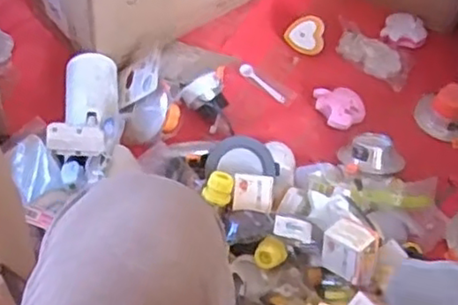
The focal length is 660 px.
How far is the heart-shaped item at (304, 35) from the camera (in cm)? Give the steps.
Edges: (283, 35), (323, 35)
True size parallel to the image plane: about 7.0 cm
Apparent size = 323 - 283 = 40 px
Depth = focal length * true size / apparent size = 660 * 7.0 / 40 = 115.5 cm
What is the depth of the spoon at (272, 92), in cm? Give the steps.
Edges: (240, 66), (286, 99)
True size parallel to the image plane: about 9.4 cm
Apparent size = sqrt((286 - 240)^2 + (99 - 66)^2) = 57 px
Depth = focal length * true size / apparent size = 660 * 9.4 / 57 = 108.8 cm
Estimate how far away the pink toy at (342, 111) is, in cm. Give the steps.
Edges: (314, 107), (365, 107)
True size parallel to the image plane: about 8.1 cm
Apparent size = 365 - 314 = 51 px
Depth = focal length * true size / apparent size = 660 * 8.1 / 51 = 104.8 cm
